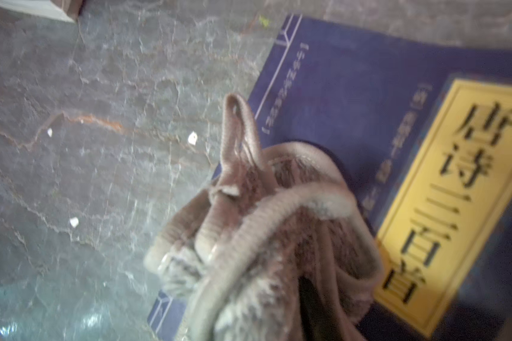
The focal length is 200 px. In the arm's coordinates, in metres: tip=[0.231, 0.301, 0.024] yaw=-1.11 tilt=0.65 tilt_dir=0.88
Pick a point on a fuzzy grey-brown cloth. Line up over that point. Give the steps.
Fuzzy grey-brown cloth: pixel (241, 290)
Going straight down, the gripper lands at: (275, 287)
Offset right in the picture ≈ 0.006 m, after correcting for the viewing angle (in raw pixels, the point is left of the landing spot)
Offset up in the picture ≈ 0.018 m
Picture right, in the arm's axes = (cos(yaw), sin(yaw)) = (cos(-1.11), sin(-1.11)) = (0.445, -0.896)
Picture up, in the arm's axes = (-sin(yaw), cos(yaw)) = (0.896, 0.445)
Move = offset right × picture right + offset up × picture up = 0.006 × (0.445, -0.896) + 0.018 × (0.896, 0.445) = (0.019, 0.003) m
Goal = tip + move = (0.231, 0.301) + (0.019, 0.003) = (0.250, 0.304) m
Length of the move = √(0.019² + 0.003²) = 0.019 m
Lined up already (within 0.02 m)? 0.019 < 0.02, so yes
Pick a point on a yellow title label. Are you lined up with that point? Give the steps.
Yellow title label: pixel (492, 124)
Going straight down, the gripper lands at: (275, 287)
Offset right in the picture ≈ 0.090 m
Offset up in the picture ≈ 0.069 m
Picture right, in the arm's axes = (cos(yaw), sin(yaw)) = (cos(-1.11), sin(-1.11)) = (0.445, -0.896)
Picture up, in the arm's axes = (-sin(yaw), cos(yaw)) = (0.896, 0.445)
Move = offset right × picture right + offset up × picture up = 0.090 × (0.445, -0.896) + 0.069 × (0.896, 0.445) = (0.102, -0.050) m
Goal = tip + move = (0.231, 0.301) + (0.102, -0.050) = (0.333, 0.251) m
Length of the move = √(0.102² + (-0.050)²) = 0.114 m
Lined up (within 0.02 m)? 0.114 ≥ 0.02, so no
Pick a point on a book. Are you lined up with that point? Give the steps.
Book: pixel (434, 123)
Going straight down, the gripper lands at: (275, 287)
Offset right in the picture ≈ 0.071 m
Offset up in the picture ≈ 0.072 m
Picture right, in the arm's axes = (cos(yaw), sin(yaw)) = (cos(-1.11), sin(-1.11)) = (0.445, -0.896)
Picture up, in the arm's axes = (-sin(yaw), cos(yaw)) = (0.896, 0.445)
Move = offset right × picture right + offset up × picture up = 0.071 × (0.445, -0.896) + 0.072 × (0.896, 0.445) = (0.096, -0.032) m
Goal = tip + move = (0.231, 0.301) + (0.096, -0.032) = (0.327, 0.269) m
Length of the move = √(0.096² + (-0.032)²) = 0.101 m
Lined up (within 0.02 m)? 0.101 ≥ 0.02, so no
